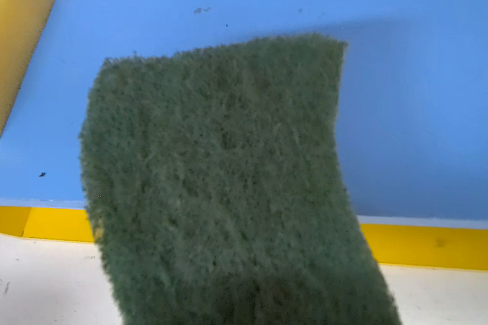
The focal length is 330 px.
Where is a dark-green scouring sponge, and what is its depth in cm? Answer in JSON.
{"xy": [243, 165], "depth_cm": 8.0}
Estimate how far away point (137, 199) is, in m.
0.081
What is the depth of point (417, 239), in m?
0.250
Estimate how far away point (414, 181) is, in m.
0.134
